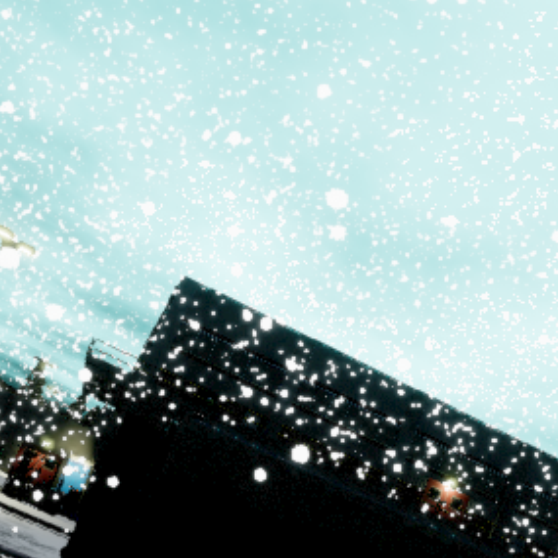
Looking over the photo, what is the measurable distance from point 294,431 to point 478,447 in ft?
45.4

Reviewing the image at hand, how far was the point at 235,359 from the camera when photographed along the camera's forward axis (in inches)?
1465

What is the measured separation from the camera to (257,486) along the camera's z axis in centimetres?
660

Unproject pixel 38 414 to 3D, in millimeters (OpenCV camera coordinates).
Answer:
(-16372, 9338, 39859)

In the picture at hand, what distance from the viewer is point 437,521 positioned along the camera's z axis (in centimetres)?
710

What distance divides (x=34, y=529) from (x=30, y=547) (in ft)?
13.4

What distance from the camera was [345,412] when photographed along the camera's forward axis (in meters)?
38.4

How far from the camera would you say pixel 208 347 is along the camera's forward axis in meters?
36.9

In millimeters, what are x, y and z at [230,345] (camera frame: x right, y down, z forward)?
(-3029, 4323, 37276)

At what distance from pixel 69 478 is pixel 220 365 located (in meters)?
12.6

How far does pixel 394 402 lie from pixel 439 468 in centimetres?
509

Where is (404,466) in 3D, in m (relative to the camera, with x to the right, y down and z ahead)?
(7.63, 11.95, 38.45)

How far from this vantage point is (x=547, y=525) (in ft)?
132

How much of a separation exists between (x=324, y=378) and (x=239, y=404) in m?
5.55

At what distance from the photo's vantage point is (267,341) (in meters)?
38.0

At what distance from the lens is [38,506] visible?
79.8 ft

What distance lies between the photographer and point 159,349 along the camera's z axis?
1401 inches
